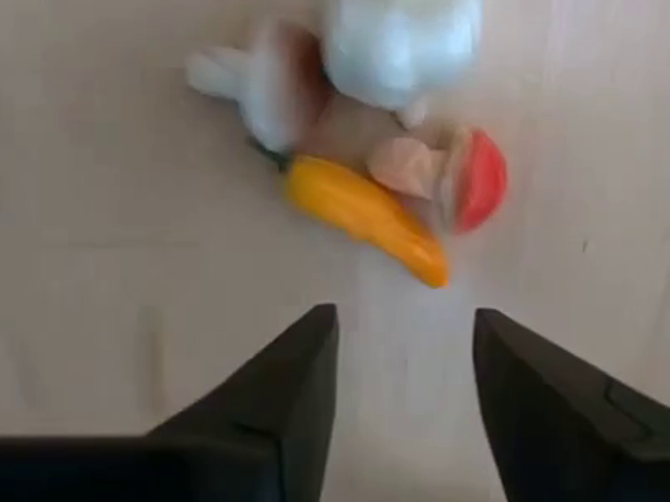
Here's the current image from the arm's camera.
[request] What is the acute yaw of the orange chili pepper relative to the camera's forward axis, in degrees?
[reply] 58°
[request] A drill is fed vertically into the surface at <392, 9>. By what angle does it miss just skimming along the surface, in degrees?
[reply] 55°
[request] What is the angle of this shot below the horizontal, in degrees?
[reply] 68°
